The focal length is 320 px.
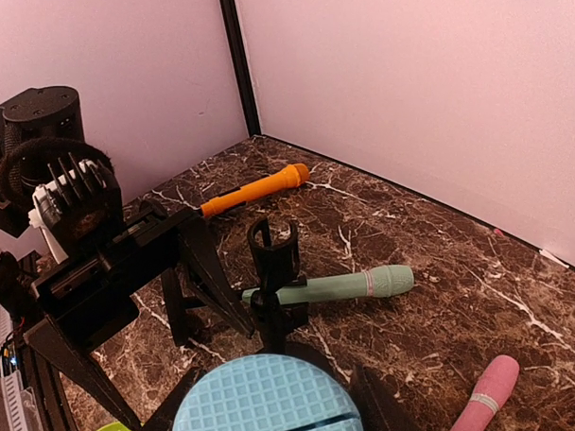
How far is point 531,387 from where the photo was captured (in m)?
0.283

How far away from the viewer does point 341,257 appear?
1.677 ft

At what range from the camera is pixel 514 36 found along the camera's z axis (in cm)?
34.2

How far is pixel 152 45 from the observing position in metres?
0.672

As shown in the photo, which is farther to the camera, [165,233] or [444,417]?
[444,417]

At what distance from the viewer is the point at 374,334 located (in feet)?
1.297

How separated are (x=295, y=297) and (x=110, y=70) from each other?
0.650 m

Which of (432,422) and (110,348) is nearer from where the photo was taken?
(432,422)

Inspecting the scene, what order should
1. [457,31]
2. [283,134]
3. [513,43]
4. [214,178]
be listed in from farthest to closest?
1. [283,134]
2. [214,178]
3. [457,31]
4. [513,43]

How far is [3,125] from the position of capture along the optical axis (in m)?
0.152

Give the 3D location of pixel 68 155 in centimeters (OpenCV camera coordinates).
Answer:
(-9.3, -2.6, 11.5)

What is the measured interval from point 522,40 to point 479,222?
328mm

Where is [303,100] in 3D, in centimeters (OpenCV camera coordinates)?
(3.9, -28.2, 76.5)

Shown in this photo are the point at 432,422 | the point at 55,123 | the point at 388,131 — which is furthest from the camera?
the point at 388,131

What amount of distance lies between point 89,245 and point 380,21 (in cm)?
57.4

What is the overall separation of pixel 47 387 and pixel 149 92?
0.681 metres

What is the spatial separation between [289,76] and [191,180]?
0.356m

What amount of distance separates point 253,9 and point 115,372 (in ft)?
2.727

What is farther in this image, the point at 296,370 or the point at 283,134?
the point at 283,134

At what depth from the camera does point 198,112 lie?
84.2 centimetres

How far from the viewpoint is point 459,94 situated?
1.533 feet

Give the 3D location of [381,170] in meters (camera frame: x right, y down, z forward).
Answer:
(0.208, -0.099, 0.693)

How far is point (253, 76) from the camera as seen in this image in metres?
0.859
